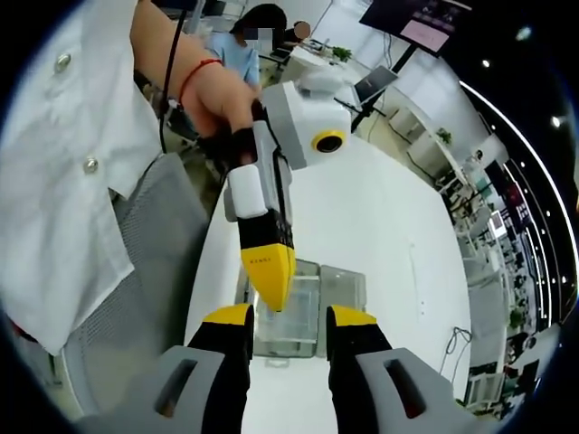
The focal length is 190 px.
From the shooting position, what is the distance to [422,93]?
3140 mm

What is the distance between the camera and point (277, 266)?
116mm

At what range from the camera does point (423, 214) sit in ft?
2.273

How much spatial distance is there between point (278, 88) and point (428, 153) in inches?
158.04

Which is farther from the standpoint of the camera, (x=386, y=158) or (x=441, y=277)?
(x=386, y=158)

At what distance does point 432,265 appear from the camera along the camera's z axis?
55.3 cm

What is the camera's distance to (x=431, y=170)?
122.89 inches

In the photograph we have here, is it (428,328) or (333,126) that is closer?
(333,126)

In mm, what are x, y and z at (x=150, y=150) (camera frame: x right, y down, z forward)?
(-158, -80, 164)

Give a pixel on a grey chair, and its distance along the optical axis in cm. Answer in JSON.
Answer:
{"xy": [154, 262], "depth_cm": 19.7}

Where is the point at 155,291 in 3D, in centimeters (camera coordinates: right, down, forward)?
(-17.8, 9.3, 19.5)

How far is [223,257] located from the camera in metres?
0.307

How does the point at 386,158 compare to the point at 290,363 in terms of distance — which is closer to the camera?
the point at 290,363

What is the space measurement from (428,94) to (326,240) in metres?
5.441

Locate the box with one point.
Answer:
(312, 312)

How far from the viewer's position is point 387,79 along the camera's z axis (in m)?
0.573

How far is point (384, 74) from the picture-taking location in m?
0.608

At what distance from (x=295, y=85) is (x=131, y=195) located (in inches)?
7.78

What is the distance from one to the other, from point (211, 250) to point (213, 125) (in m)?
0.215
